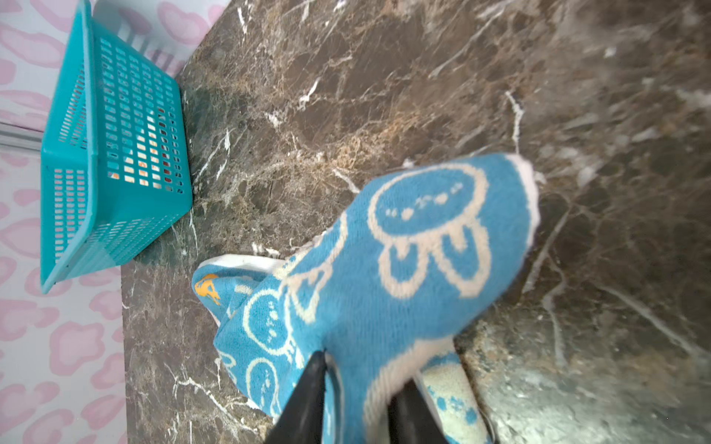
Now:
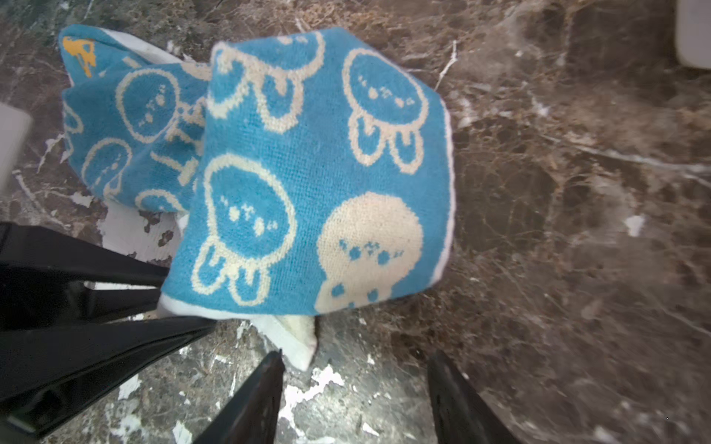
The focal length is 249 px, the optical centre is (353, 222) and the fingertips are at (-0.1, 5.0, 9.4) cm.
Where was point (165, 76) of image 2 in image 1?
[268, 293]
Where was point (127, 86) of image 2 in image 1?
[248, 318]
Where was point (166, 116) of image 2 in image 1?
[283, 326]
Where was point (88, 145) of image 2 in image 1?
[243, 372]
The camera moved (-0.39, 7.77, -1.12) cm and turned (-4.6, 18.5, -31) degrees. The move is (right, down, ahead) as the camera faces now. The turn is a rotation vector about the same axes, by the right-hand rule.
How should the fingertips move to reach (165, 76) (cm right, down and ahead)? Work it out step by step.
In image 1: (268, 293)
Lens distortion: small, but non-square pixels can throw off triangulation
Estimated depth ≈ 18.2 cm
Right of the camera ≈ -13.8 cm
Down from the camera ≈ -10.1 cm
From the fingertips = (right, down, depth) − fingertips = (-13.8, -10.1, 18.2) − (-0.1, 5.0, 9.4) = (-13.7, -15.1, 8.8) cm
Between the fingers? no
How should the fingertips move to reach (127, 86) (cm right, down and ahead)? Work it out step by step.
In image 1: (248, 318)
Lens distortion: small, but non-square pixels can throw off triangulation
Estimated depth ≈ 18.2 cm
Right of the camera ≈ -16.6 cm
Down from the camera ≈ -9.4 cm
From the fingertips = (right, down, depth) − fingertips = (-16.6, -9.4, 18.2) − (-0.1, 5.0, 9.4) = (-16.5, -14.4, 8.8) cm
Between the fingers? no
